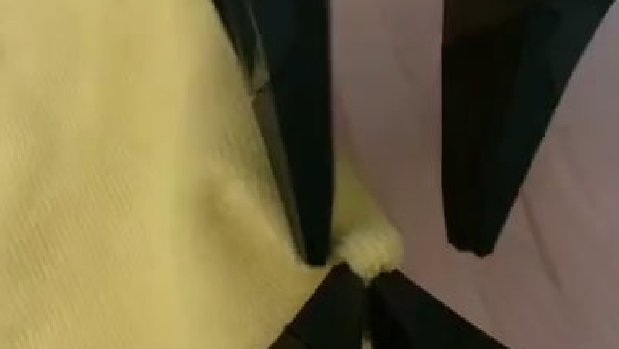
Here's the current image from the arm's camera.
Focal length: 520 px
Question: Estimate depth: pixel column 16, row 15.
Answer: In camera coordinates, pixel column 16, row 15 has a depth of 7.8in.

Question: Which is nearer to us in this shot, pixel column 253, row 139 or pixel column 550, row 216?
Answer: Looking at pixel column 253, row 139 and pixel column 550, row 216, what sits nearer the lens is pixel column 253, row 139.

Question: Any idea how far pixel column 370, row 55 is from pixel column 159, row 256?
Answer: A straight line from pixel column 370, row 55 to pixel column 159, row 256 would be 4.0in long.

Question: Could you estimate how far pixel column 589, row 184 is from the camera?
Answer: The distance between the lens and pixel column 589, row 184 is 6.7in.

Question: Need depth of pixel column 515, row 340 from the camera.
Answer: Pixel column 515, row 340 appears at a camera distance of 6.1in.

Question: How far is it from pixel column 253, row 139 over to pixel column 515, row 340?
Answer: The straight-line distance between pixel column 253, row 139 and pixel column 515, row 340 is 3.9in.

Question: Which is nearer in depth, pixel column 159, row 256 or pixel column 370, row 55?
Answer: Comparing pixel column 159, row 256 with pixel column 370, row 55, the nearer to the camera is pixel column 159, row 256.

